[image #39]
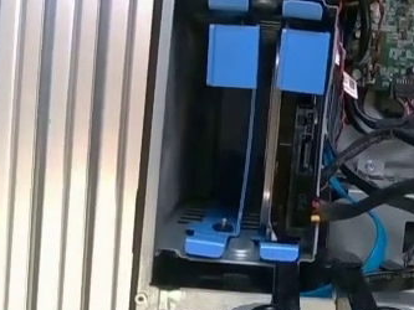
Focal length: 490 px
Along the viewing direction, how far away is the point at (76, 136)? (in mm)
371 mm.

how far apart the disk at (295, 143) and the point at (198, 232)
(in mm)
59 mm.

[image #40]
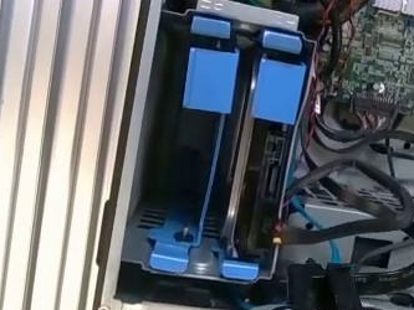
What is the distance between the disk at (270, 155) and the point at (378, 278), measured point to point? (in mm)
114 mm.

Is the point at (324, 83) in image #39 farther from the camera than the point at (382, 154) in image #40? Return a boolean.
False

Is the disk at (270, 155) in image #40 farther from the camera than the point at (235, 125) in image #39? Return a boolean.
False

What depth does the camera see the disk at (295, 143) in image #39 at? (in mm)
210 mm.

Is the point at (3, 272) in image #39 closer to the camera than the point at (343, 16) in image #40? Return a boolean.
False

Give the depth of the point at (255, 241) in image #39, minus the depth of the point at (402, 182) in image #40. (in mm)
-144 mm.

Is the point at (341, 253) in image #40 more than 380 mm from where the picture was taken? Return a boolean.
False

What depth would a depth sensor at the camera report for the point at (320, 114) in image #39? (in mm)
211 mm.

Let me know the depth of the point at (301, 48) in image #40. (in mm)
204 mm.

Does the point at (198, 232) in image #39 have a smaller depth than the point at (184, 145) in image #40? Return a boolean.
True

